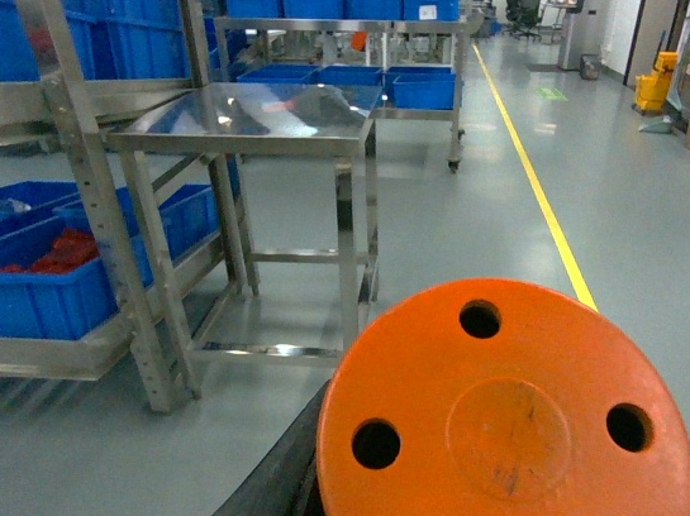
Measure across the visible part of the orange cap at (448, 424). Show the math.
Real size: about 4.7 cm
Opposite edges: (318, 424), (684, 424)
Size in the image = 684 - 318 = 366 px
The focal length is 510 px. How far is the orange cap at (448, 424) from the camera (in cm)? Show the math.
Distance from the camera = focal length * real size / size in the image = 510 * 4.7 / 366 = 6.5 cm
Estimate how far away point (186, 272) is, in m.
1.63
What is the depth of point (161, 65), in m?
1.47
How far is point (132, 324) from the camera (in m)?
1.26
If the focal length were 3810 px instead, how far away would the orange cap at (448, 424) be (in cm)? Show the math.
Distance from the camera = focal length * real size / size in the image = 3810 * 4.7 / 366 = 48.9 cm
